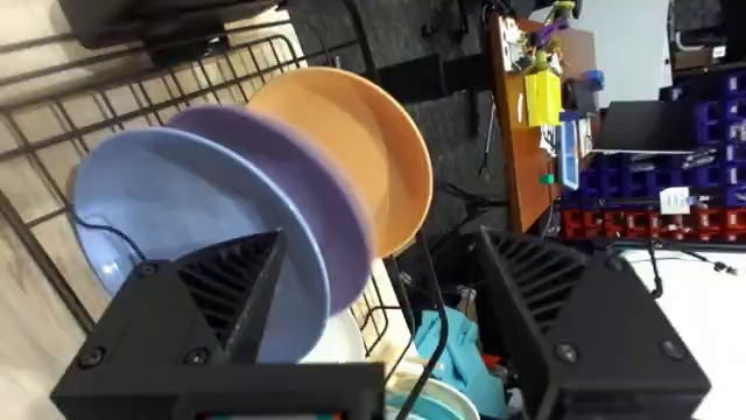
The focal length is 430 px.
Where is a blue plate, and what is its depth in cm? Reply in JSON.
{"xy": [167, 187], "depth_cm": 25.9}
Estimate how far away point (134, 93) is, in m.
0.32
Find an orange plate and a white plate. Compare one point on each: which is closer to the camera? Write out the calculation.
Orange plate: at (322, 99), depth ≈ 34.2 cm
White plate: at (340, 349), depth ≈ 43.6 cm
Compare the depths: 34.2 < 43.6
Closer to the camera: orange plate
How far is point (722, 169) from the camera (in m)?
3.38
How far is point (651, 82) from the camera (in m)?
3.33
